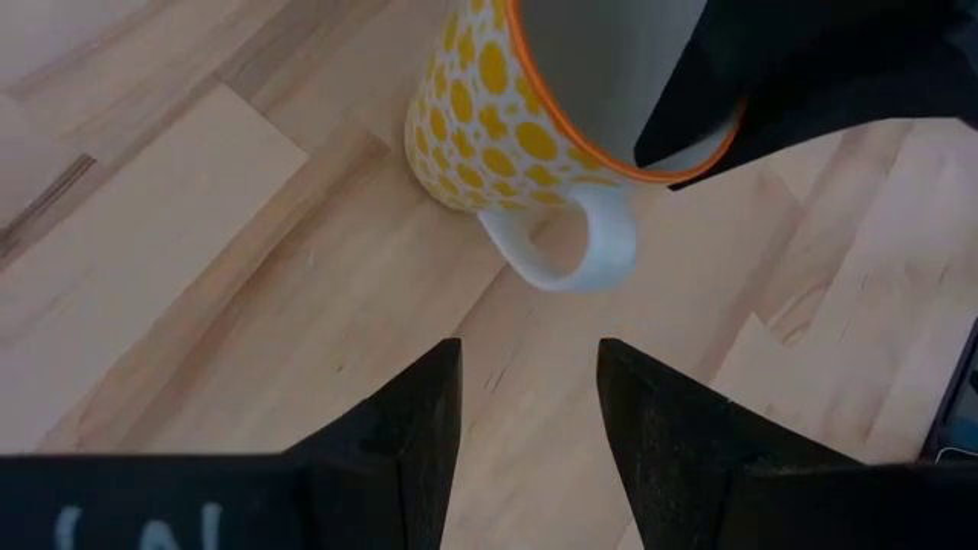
To line up with the handle, the gripper must shift right.
The lateral move that lines the hand up with the patterned mug is 0.9 cm to the left.
The approach depth from the fingertips to the patterned mug is about 4.2 cm.
